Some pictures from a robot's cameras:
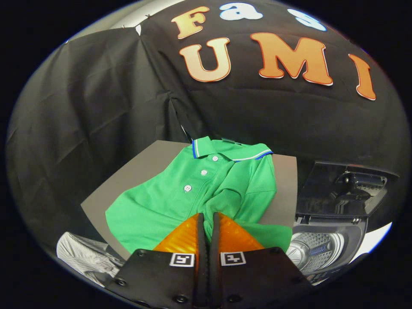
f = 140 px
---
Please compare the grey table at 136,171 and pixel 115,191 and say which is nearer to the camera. Pixel 115,191.
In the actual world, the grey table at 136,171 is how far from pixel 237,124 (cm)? 72.3 cm.
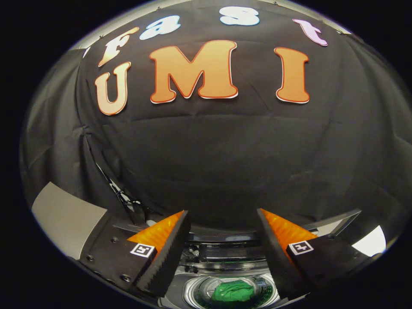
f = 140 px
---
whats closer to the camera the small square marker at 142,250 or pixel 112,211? The small square marker at 142,250.
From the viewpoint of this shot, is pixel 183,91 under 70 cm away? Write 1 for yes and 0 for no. 1
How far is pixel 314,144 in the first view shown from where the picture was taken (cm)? 64.9 cm.
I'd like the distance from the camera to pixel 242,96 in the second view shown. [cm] 51.4 cm.
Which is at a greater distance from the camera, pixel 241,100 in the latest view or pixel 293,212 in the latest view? Pixel 293,212 in the latest view.
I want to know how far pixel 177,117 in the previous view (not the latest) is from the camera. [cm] 100.4 cm.
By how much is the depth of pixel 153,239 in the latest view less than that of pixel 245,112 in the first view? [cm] 69.2 cm.
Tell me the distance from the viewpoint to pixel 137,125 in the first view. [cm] 80.7 cm.
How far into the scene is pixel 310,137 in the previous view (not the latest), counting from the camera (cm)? 64.0 cm.
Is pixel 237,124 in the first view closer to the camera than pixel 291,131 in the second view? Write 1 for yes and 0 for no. 0
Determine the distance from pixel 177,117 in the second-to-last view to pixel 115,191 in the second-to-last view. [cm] 86.5 cm.
